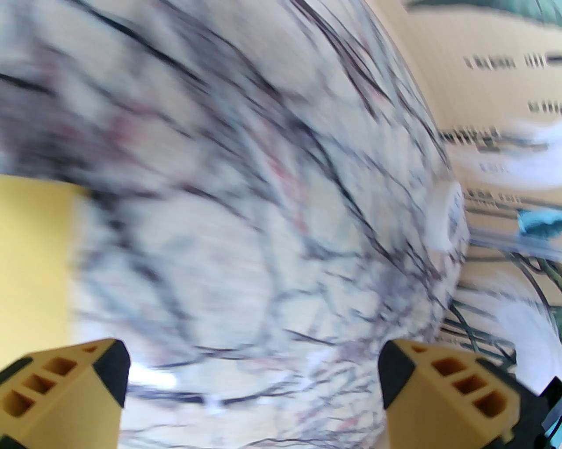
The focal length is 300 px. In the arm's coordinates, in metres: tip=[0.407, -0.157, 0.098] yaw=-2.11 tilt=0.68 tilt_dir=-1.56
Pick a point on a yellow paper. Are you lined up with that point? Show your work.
Yellow paper: pixel (37, 214)
Spot straight below the gripper: (151, 274)
Offset right in the image ≈ -0.065 m
Offset up in the image ≈ 0.041 m
Image right, in the arm's axes = (cos(yaw), sin(yaw)) = (cos(-2.11), sin(-2.11)) = (-0.513, -0.858)
Image up, in the arm's axes = (-sin(yaw), cos(yaw)) = (0.858, -0.513)
Move = offset right × image right + offset up × image up = -0.065 × (-0.513, -0.858) + 0.041 × (0.858, -0.513) = (0.069, 0.035) m
Goal = tip + move = (0.407, -0.157) + (0.069, 0.035) = (0.476, -0.122) m
Length of the move = √(0.069² + 0.035²) = 0.077 m
Lined up (within 0.02 m)? 0.077 ≥ 0.02, so no
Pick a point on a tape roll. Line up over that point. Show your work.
Tape roll: pixel (445, 206)
Spot straight below the gripper: (151, 274)
Offset right in the image ≈ 0.392 m
Offset up in the image ≈ 0.023 m
Image right, in the arm's axes = (cos(yaw), sin(yaw)) = (cos(-2.11), sin(-2.11)) = (-0.513, -0.858)
Image up, in the arm's axes = (-sin(yaw), cos(yaw)) = (0.858, -0.513)
Move = offset right × image right + offset up × image up = 0.392 × (-0.513, -0.858) + 0.023 × (0.858, -0.513) = (-0.181, -0.348) m
Goal = tip + move = (0.407, -0.157) + (-0.181, -0.348) = (0.226, -0.505) m
Length of the move = √((-0.181)² + (-0.348)²) = 0.392 m
Already lined up (within 0.02 m)? 0.392 ≥ 0.02, so no
